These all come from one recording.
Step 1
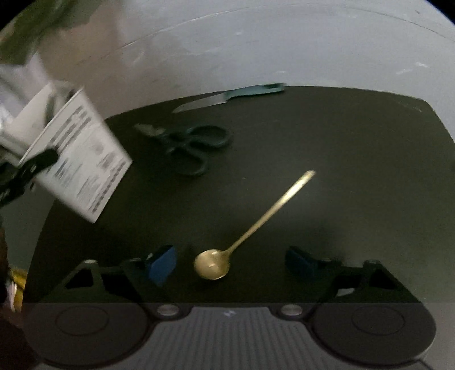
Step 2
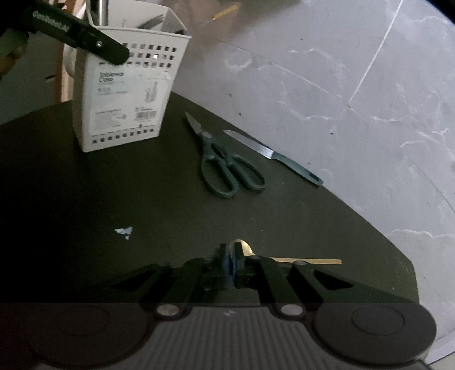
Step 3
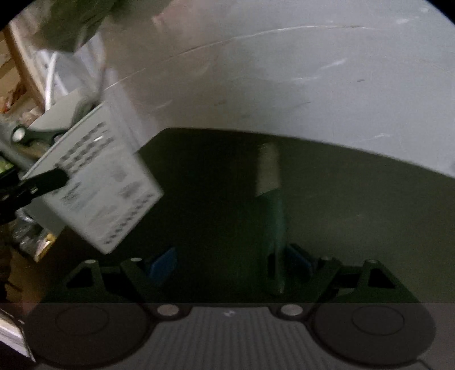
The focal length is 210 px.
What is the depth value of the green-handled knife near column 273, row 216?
Its depth is about 17.8 cm.
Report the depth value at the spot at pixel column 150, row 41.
About 27.6 cm.
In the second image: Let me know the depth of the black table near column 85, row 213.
It's about 15.3 cm away.
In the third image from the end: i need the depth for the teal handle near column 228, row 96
Somewhere near 32.1 cm.
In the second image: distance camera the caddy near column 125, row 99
Roughly 19.1 cm.
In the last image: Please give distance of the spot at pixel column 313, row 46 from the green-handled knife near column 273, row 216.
About 18.3 cm apart.
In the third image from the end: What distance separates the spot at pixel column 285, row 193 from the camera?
About 21.2 cm from the camera.
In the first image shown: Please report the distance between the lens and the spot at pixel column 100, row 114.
I'd estimate 42.1 cm.
